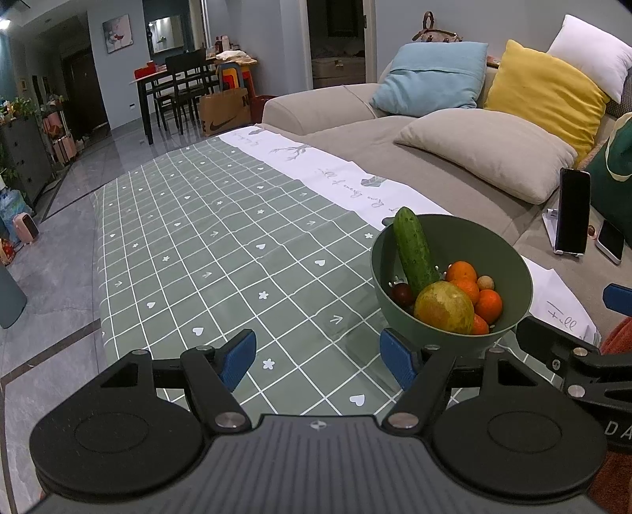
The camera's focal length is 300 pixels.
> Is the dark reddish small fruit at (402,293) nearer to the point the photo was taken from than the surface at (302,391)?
No.
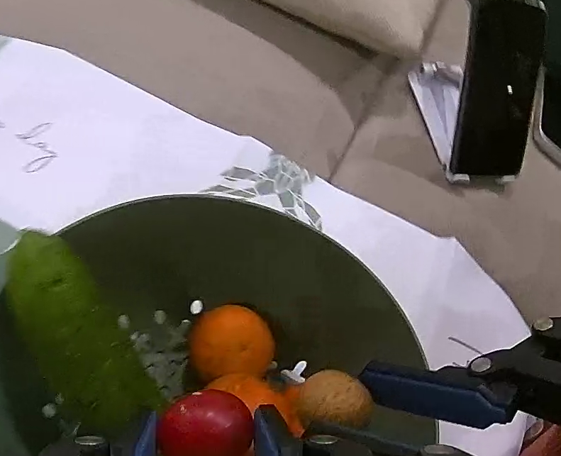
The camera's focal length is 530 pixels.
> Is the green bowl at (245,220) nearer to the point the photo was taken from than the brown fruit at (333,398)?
No.
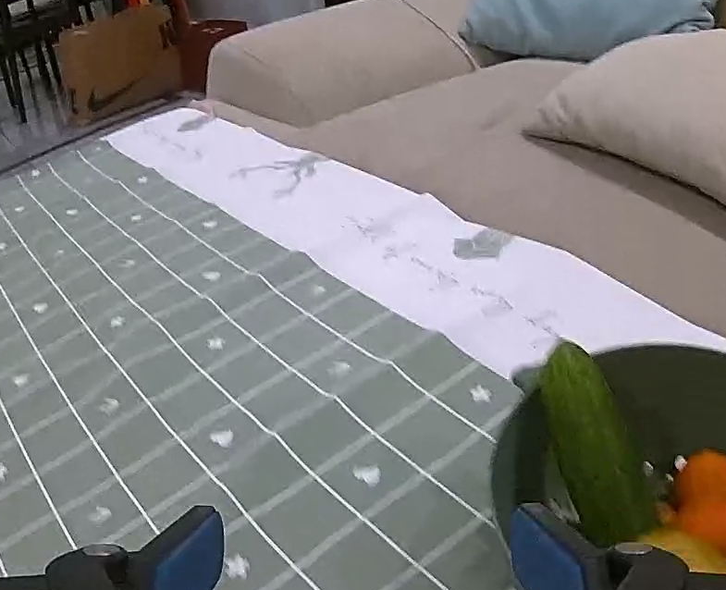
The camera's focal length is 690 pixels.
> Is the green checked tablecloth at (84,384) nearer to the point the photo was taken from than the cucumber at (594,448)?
No.
